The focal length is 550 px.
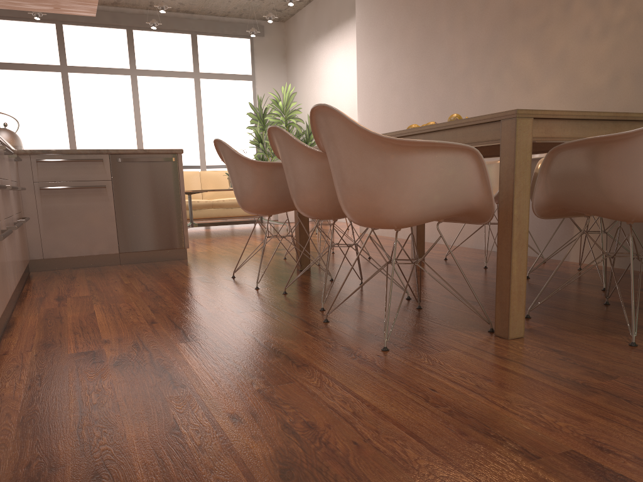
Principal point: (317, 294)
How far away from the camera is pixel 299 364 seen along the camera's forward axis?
1.84m

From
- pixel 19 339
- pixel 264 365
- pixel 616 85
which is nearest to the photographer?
pixel 264 365

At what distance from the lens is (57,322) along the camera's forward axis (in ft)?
8.30

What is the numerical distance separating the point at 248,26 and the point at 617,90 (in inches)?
298

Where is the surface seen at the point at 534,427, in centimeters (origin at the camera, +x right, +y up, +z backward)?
(51, -32, -132)

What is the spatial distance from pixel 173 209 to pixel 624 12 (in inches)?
133

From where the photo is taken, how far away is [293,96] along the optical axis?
839 cm

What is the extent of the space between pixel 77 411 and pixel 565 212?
6.39ft

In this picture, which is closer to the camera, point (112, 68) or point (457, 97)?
point (457, 97)

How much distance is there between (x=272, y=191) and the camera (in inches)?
124

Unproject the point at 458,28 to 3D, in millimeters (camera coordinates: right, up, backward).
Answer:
(1180, 2223, -4625)

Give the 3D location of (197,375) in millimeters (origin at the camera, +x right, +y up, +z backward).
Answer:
(-381, -256, -1757)

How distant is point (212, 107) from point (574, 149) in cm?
842

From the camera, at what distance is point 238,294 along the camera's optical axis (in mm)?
3055

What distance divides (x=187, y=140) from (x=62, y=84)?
6.64 ft

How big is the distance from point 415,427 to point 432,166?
951 mm

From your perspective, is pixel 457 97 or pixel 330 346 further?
pixel 457 97

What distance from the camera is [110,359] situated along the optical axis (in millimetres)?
1958

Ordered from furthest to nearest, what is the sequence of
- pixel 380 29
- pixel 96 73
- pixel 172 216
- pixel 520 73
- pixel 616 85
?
pixel 96 73
pixel 380 29
pixel 172 216
pixel 520 73
pixel 616 85

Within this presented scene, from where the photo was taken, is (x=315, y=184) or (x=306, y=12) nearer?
(x=315, y=184)

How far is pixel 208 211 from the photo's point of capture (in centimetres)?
791

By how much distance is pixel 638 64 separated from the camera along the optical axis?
10.6 feet

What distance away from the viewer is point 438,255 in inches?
173
